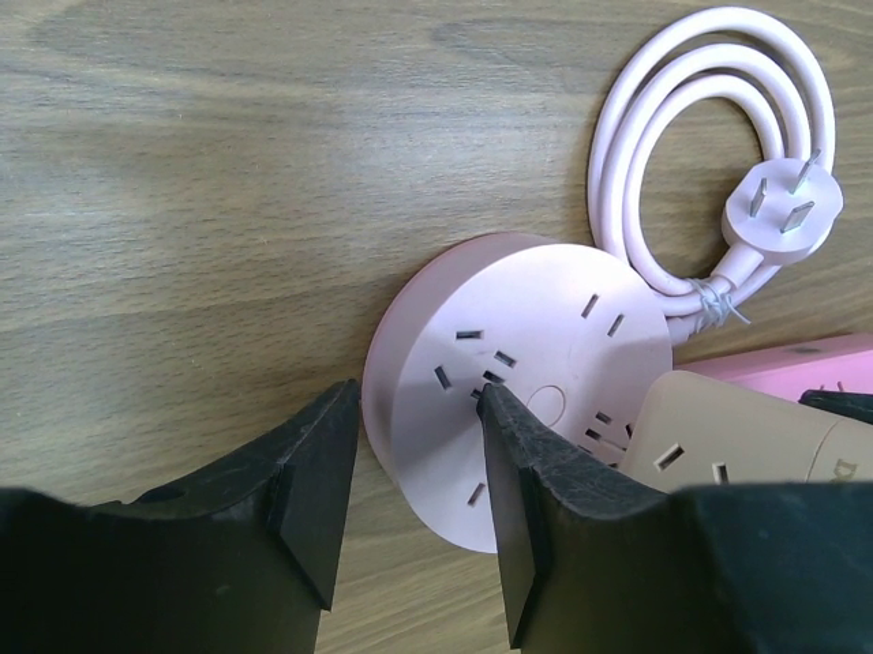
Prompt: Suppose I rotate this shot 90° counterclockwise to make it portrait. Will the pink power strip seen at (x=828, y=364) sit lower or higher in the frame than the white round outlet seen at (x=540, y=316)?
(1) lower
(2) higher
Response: (2)

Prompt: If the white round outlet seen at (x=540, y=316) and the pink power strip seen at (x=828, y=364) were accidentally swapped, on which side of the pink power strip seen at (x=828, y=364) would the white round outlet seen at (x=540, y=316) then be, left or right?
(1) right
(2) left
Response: (1)

